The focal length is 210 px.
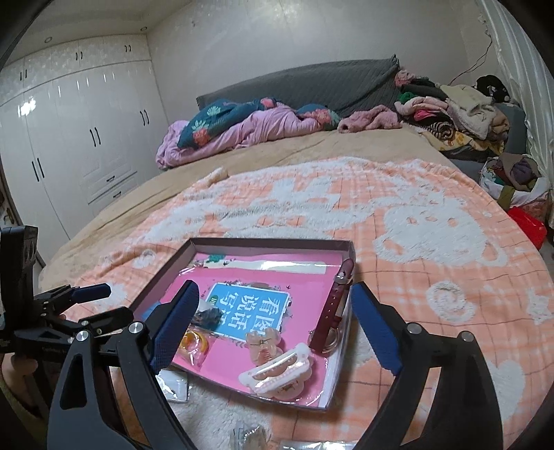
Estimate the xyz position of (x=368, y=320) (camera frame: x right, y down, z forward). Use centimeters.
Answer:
(4.6, 4.6, 9.0)

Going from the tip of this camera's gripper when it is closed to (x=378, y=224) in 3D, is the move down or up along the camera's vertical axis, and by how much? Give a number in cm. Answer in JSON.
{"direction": "up", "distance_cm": 4.2}

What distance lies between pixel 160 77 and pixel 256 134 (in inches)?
84.97

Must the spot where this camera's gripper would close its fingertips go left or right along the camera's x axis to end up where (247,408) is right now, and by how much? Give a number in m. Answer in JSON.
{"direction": "left", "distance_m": 0.030}

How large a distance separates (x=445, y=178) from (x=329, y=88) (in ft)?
5.301

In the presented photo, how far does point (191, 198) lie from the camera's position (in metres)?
0.702

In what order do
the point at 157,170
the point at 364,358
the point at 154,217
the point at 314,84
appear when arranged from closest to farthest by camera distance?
1. the point at 364,358
2. the point at 154,217
3. the point at 314,84
4. the point at 157,170

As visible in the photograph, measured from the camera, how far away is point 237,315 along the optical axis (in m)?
0.262

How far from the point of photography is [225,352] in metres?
0.218

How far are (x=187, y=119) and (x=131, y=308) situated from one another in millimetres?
2792

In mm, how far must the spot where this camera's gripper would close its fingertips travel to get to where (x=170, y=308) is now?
67

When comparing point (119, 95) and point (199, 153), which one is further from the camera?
point (119, 95)

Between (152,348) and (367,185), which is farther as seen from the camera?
(367,185)

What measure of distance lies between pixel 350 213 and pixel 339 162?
0.342 m

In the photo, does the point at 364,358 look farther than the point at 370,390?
Yes

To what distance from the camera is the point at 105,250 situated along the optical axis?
0.561 meters

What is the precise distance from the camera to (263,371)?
168 millimetres

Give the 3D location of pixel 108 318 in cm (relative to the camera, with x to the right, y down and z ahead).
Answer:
(-13.7, 7.5, 12.2)

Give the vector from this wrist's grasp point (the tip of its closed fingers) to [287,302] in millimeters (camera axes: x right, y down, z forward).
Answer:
(15, 61, 137)

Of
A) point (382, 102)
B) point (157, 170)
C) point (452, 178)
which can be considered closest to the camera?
point (452, 178)

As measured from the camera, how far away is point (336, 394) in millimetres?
152

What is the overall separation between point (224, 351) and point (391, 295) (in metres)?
0.217

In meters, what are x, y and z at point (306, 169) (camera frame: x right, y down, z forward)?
(0.106, -0.196, 0.695)

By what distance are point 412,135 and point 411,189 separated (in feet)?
2.470

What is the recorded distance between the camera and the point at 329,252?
311 millimetres

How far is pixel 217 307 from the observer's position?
10.54 inches

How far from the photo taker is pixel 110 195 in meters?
1.828
